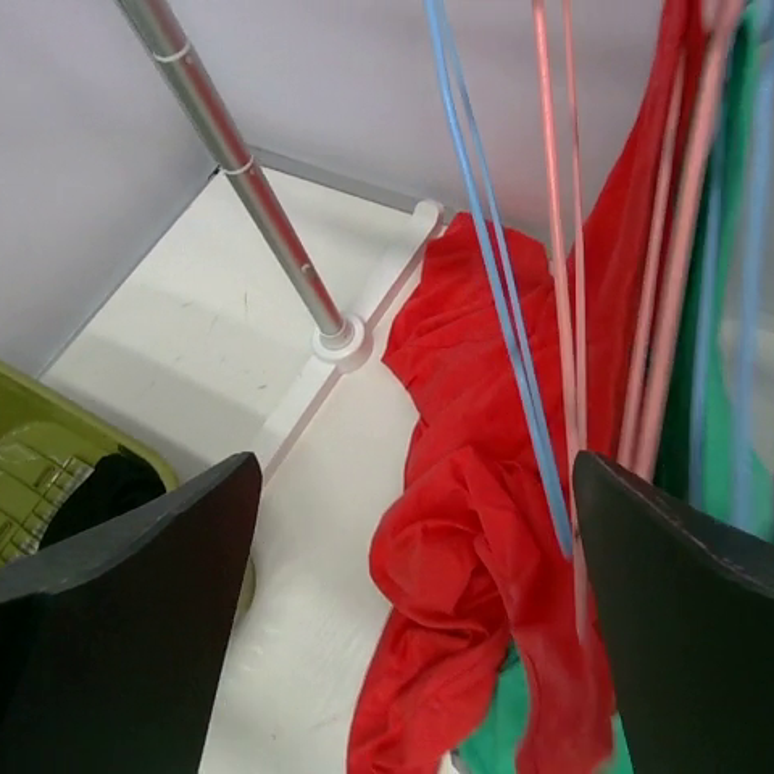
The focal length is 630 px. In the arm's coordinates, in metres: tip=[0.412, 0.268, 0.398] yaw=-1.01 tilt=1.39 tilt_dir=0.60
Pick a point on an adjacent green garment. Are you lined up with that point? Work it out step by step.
Adjacent green garment: pixel (745, 57)
Spot straight below the gripper: (515, 651)
Offset right in the picture ≈ 0.134 m
Offset up in the picture ≈ 0.206 m
Picture right, in the arm's axes = (cos(yaw), sin(yaw)) = (cos(-1.01), sin(-1.01)) = (0.532, -0.847)
Picture up, in the arm's axes = (-sin(yaw), cos(yaw)) = (0.847, 0.532)
Move = offset right × picture right + offset up × picture up = 0.134 × (0.532, -0.847) + 0.206 × (0.847, 0.532) = (0.246, -0.004) m
Target = tip + move = (0.412, 0.268) + (0.246, -0.004) = (0.658, 0.264) m
Length of the move = √(0.246² + (-0.004)²) = 0.246 m
Lined up (within 0.02 m)? 0.246 ≥ 0.02, so no
